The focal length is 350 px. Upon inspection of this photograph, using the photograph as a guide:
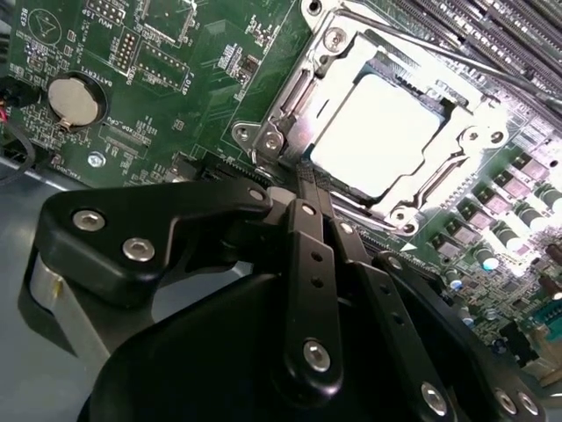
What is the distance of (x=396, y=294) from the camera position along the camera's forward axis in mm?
93

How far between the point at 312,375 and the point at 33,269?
6.2 centimetres

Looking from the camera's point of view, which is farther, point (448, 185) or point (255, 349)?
point (448, 185)

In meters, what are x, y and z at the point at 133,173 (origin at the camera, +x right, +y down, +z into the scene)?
(-0.069, -0.017, 0.164)

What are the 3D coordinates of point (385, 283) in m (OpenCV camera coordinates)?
(0.029, 0.020, 0.096)

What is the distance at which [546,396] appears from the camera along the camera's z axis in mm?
187

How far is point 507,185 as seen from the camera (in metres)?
0.15

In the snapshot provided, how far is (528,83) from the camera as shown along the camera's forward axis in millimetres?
135

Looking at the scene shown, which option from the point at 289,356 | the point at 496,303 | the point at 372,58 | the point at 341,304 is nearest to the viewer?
the point at 289,356

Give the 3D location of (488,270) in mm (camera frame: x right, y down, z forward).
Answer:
(113, 33, 187)

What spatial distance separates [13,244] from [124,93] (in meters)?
0.09

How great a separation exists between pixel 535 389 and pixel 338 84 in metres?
0.20

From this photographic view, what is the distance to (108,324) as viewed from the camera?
6.6 centimetres

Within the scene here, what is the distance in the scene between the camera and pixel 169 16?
5.08 inches

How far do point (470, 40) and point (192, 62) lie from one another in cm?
10.5

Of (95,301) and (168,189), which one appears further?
(168,189)

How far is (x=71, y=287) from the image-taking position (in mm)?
69

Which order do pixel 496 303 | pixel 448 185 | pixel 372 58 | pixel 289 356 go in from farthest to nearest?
1. pixel 496 303
2. pixel 448 185
3. pixel 372 58
4. pixel 289 356

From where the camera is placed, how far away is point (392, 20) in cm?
12.6

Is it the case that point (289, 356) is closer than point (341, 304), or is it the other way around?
point (289, 356)

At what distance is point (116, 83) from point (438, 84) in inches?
5.10

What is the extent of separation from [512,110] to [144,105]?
0.15 meters

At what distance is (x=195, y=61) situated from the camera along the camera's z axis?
0.449 ft
